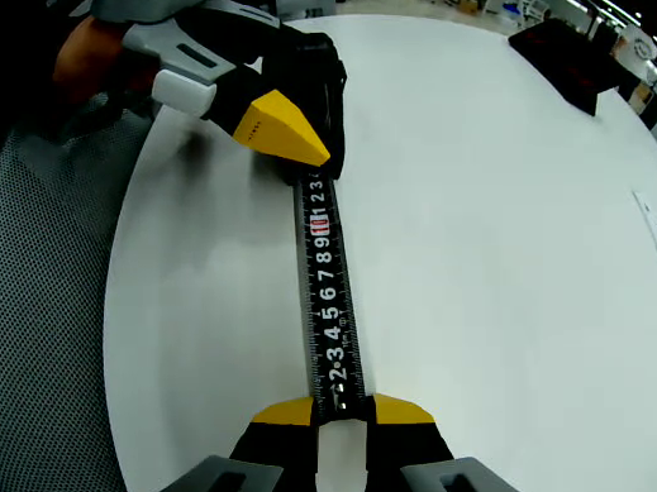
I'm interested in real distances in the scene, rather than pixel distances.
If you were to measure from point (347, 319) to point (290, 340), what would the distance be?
36mm

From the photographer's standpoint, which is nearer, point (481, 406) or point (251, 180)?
point (481, 406)

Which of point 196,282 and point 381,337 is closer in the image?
point 381,337

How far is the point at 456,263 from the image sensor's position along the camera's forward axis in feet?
0.47

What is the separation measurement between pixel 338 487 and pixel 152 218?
0.22m

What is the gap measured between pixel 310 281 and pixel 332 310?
0.72 inches

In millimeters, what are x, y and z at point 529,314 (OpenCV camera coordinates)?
(124, 41, 127)

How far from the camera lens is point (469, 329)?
0.13 meters

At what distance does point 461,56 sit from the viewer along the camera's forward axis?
25.4 cm

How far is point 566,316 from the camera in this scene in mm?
123

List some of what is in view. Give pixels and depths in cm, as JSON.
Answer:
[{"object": "blade", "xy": [325, 309], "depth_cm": 12.1}, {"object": "case", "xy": [318, 80], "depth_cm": 13.7}]

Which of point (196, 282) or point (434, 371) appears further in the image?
point (196, 282)

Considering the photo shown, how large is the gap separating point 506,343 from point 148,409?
22.3cm

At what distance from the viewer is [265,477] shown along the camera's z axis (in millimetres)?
46

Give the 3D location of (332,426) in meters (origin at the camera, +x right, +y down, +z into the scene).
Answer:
(0.001, 0.091, 0.113)

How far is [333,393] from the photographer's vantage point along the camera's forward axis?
0.10 m

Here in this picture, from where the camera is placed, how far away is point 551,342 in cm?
11.8

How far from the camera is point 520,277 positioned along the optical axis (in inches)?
5.40
